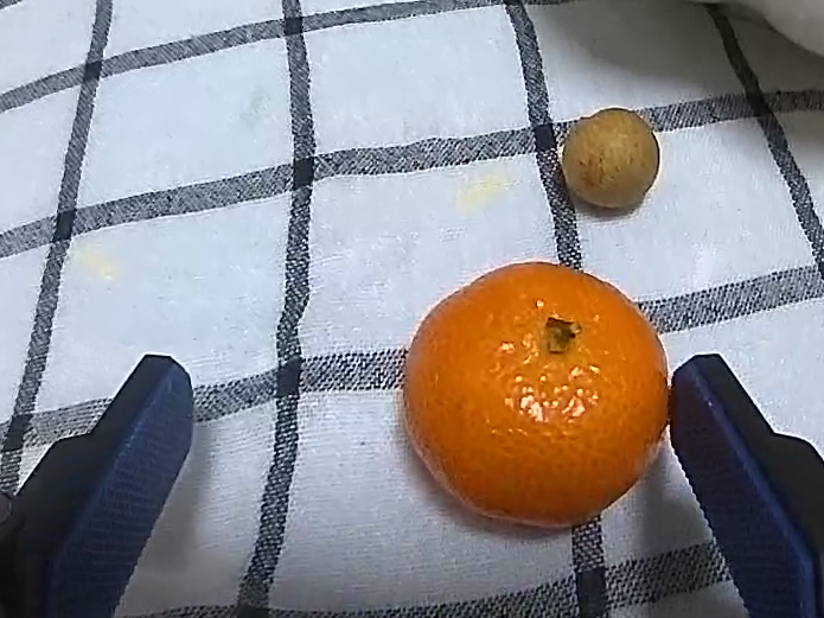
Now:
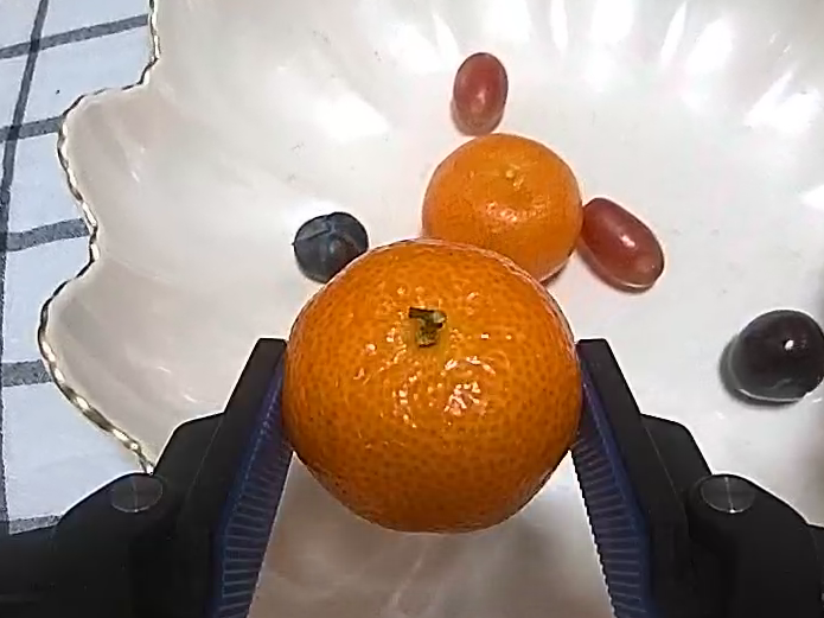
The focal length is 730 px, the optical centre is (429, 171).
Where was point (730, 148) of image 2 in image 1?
out of view
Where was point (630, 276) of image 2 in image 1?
out of view
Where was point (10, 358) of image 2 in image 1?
out of view
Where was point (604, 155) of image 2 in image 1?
out of view
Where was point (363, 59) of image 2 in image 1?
out of view
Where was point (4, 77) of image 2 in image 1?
out of view
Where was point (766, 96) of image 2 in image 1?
out of view
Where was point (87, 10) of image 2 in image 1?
out of view
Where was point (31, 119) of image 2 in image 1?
out of view
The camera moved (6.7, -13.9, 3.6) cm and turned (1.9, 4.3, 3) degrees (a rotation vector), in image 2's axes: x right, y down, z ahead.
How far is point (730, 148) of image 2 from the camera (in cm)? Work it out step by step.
In image 1: out of view, so can't triangulate
Depth by eye ~ 24.5 cm
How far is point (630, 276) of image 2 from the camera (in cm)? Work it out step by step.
In image 1: out of view, so can't triangulate
Depth by eye ~ 20.5 cm
